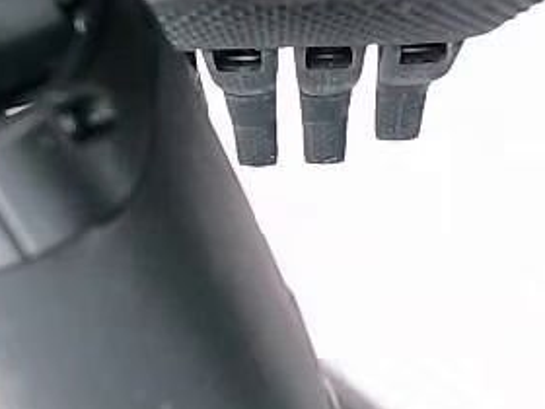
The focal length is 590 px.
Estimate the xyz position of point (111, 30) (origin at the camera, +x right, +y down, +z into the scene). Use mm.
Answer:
(-16, -17, 58)

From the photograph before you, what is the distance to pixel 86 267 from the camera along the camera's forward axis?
63 mm

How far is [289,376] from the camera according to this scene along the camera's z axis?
88 millimetres

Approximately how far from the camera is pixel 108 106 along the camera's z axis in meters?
0.058

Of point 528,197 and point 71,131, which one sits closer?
point 71,131

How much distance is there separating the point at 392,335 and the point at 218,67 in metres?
0.711

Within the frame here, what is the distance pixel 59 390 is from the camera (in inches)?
2.74

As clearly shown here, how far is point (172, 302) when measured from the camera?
69 mm

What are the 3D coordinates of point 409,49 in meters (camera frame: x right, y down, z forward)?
(0.029, -0.033, 0.126)

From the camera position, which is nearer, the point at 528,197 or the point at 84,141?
the point at 84,141

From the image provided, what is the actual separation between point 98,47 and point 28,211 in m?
0.018

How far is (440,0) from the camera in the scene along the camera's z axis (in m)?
0.070

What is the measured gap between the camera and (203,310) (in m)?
0.072

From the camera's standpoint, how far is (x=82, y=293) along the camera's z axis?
2.51 inches

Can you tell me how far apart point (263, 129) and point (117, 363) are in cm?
9.0

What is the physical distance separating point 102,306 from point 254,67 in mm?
68

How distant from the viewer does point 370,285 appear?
0.797 metres

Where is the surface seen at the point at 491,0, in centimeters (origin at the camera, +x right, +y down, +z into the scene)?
(2.6, -2.4, 7.1)

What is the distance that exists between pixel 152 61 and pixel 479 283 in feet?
2.251

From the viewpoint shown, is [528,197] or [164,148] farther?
[528,197]

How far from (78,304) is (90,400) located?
0.015m
